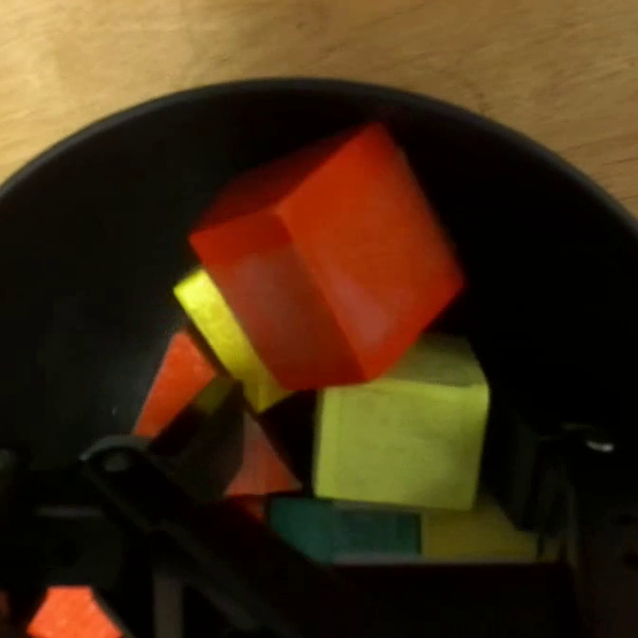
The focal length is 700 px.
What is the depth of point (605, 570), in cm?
8.5
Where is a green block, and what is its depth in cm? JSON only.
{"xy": [345, 529], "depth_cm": 15.8}
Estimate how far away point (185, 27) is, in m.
0.184
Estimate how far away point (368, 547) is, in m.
0.156
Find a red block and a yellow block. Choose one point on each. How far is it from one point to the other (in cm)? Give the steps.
Red block: pixel (337, 256), depth ≈ 12.5 cm
Yellow block: pixel (404, 441), depth ≈ 14.5 cm
Gap across the image ≈ 4.0 cm
Depth gap = 14.5 - 12.5 = 2.0 cm
Distance = √(gap across the image² + depth gap²) = √(4.0² + 2.0²) = 4.5 cm
